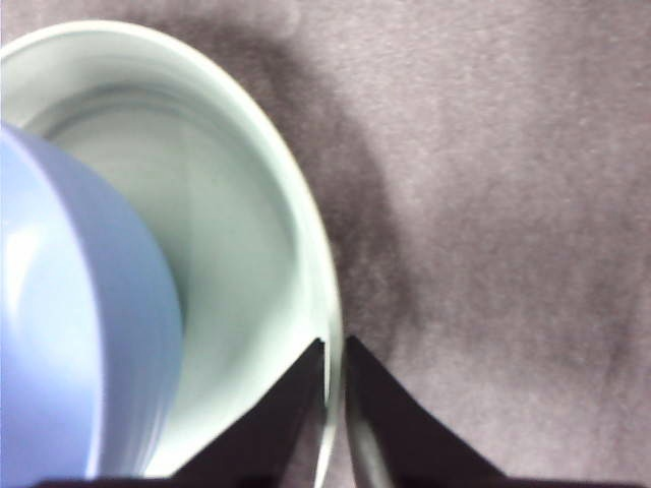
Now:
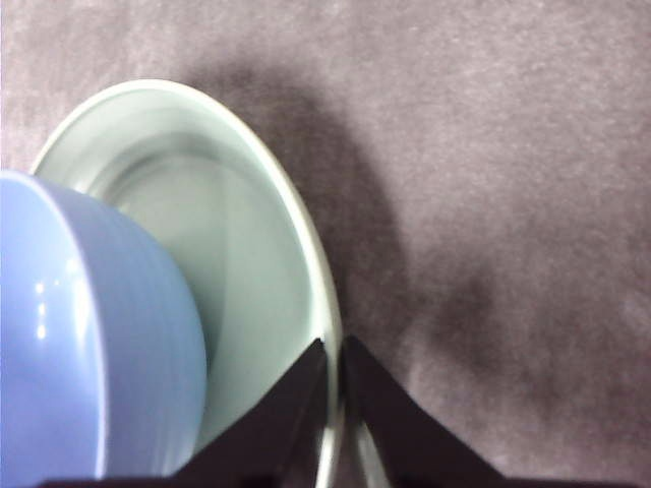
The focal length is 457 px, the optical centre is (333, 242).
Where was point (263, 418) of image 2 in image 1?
on the gripper
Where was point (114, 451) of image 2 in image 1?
moved
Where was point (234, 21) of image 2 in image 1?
out of view
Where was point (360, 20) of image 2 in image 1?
out of view
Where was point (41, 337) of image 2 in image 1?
out of view
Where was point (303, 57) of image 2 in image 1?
out of view
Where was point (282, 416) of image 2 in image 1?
on the gripper
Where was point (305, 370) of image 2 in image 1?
on the gripper
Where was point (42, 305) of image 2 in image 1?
out of view
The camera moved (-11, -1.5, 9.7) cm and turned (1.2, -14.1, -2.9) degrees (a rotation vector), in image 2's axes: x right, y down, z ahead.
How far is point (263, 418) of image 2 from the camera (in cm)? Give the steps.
In image 1: it moves with the camera, so can't triangulate
Depth: about 8.2 cm
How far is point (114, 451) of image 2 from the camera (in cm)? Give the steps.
In image 1: it moved, so can't triangulate
Depth: about 11.1 cm
